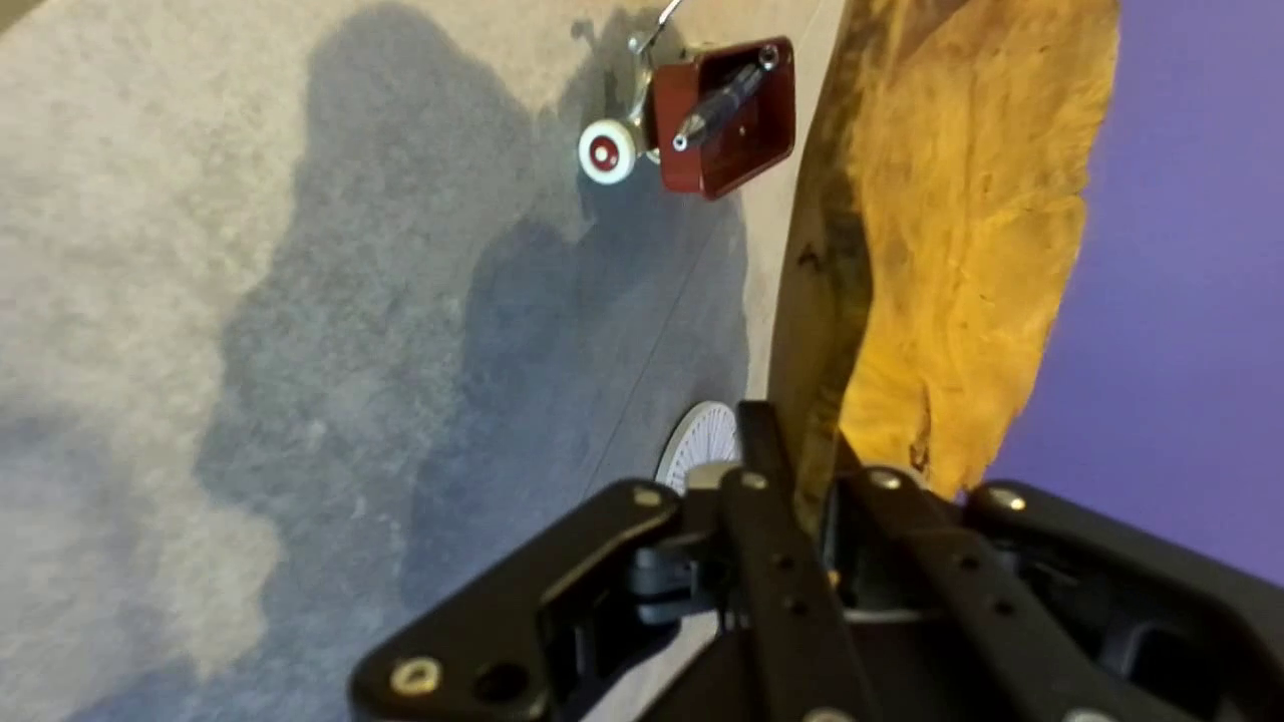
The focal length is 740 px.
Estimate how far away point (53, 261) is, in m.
0.12
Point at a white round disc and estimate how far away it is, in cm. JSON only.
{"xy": [608, 146], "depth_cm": 25.0}
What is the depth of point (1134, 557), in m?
0.10
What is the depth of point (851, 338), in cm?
11.9
